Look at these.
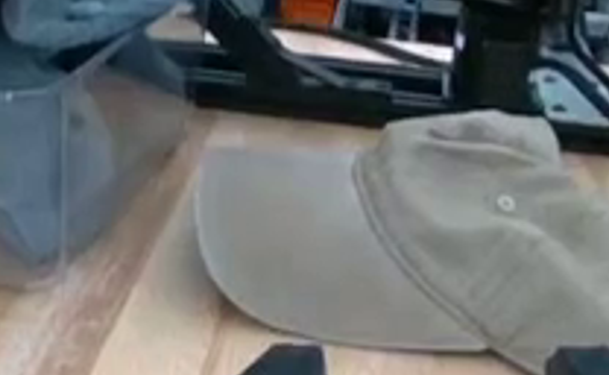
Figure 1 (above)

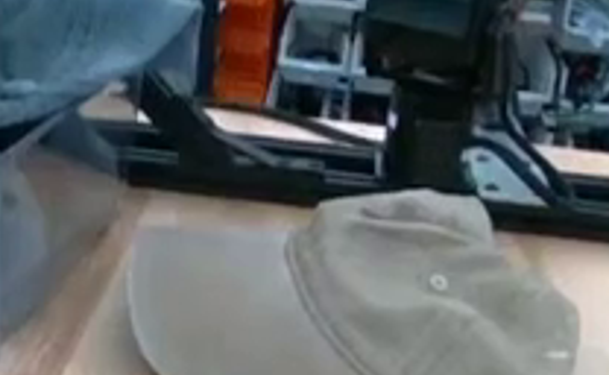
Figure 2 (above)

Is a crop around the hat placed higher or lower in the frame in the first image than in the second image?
higher
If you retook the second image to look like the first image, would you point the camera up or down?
down
